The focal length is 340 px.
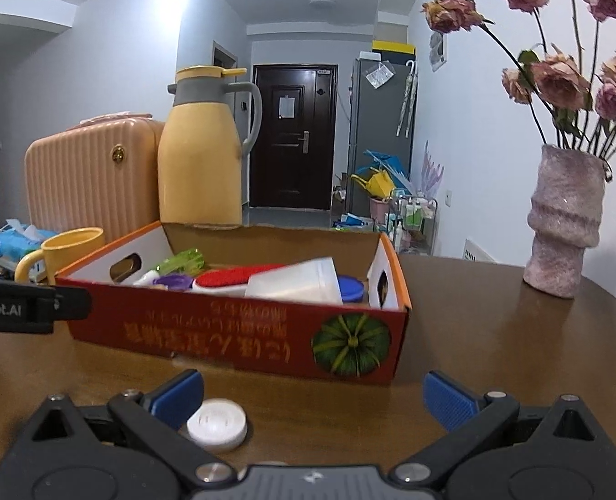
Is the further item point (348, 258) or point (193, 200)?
point (193, 200)

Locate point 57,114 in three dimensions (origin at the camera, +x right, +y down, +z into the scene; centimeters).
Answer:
(-251.0, -147.4, 253.6)

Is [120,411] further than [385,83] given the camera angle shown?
No

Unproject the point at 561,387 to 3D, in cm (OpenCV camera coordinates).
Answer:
(24.2, 12.2, 23.6)

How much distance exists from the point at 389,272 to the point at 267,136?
4516 millimetres

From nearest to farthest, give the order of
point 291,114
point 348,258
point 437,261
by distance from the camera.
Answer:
1. point 348,258
2. point 437,261
3. point 291,114

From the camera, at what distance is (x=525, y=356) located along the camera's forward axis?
0.951 ft

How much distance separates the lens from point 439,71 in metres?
1.927

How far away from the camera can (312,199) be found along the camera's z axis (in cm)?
464.6

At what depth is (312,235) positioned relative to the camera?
1.489ft

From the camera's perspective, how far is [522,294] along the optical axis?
1.465 feet

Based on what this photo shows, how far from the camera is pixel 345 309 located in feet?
0.765

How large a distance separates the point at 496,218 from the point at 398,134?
1898 mm

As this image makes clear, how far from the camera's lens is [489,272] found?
0.539 meters

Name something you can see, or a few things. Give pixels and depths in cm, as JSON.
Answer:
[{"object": "pink vase", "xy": [565, 229], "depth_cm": 40.9}, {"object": "white round cap", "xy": [218, 425], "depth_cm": 19.3}]

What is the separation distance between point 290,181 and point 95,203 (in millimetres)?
4214

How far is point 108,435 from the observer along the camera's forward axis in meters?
0.070

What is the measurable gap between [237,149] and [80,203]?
0.963 ft
